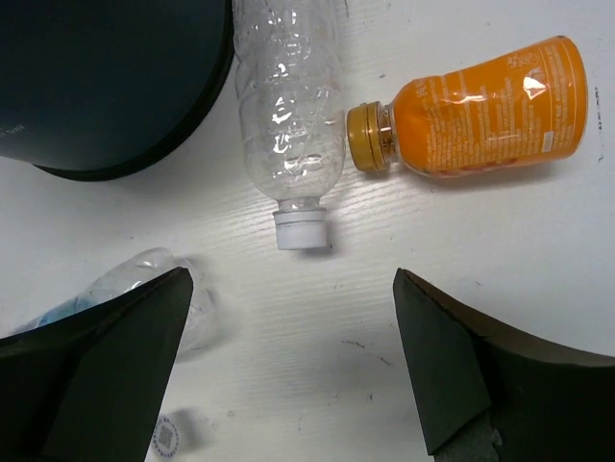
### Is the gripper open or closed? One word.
Open

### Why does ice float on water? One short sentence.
Ice floats because it is less dense than liquid water.

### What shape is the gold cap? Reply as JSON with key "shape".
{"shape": "cylinder"}

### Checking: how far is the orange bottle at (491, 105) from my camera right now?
0.183 m

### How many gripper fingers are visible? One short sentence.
Two gripper fingers are visible.

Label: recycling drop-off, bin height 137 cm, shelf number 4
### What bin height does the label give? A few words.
137 cm

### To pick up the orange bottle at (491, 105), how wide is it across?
0.054 m

